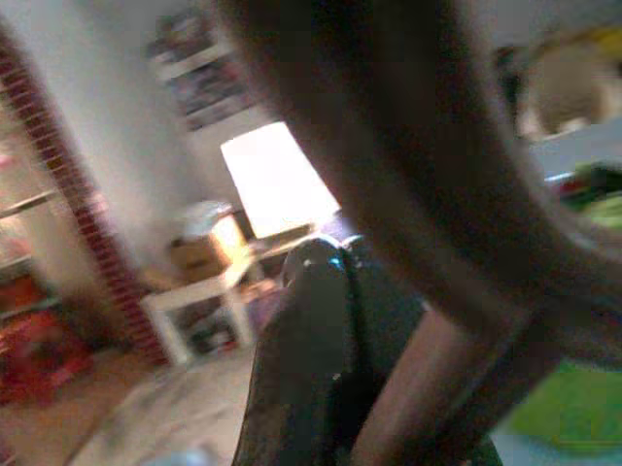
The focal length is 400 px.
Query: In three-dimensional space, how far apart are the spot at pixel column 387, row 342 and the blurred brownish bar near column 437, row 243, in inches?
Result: roughly 0.9 inches
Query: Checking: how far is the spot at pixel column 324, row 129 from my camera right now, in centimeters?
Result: roughly 5.1 centimeters
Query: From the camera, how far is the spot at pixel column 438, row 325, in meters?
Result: roughly 0.056 meters
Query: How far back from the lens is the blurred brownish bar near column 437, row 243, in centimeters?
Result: roughly 5.2 centimeters
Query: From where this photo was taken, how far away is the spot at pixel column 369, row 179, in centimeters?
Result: roughly 5.2 centimeters
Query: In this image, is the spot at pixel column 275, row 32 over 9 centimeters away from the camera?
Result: no
